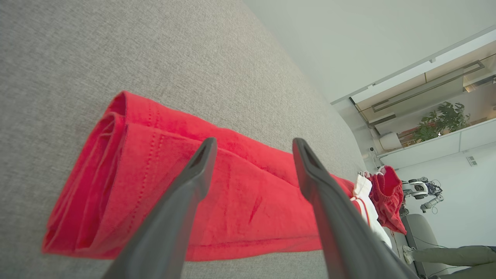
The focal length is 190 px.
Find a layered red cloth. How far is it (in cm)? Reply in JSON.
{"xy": [386, 193], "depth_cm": 43.2}
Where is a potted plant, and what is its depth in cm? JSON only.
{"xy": [441, 123], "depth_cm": 329.9}
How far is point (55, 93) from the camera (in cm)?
10.0
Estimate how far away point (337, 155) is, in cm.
38.4
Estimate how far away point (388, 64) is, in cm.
75.2
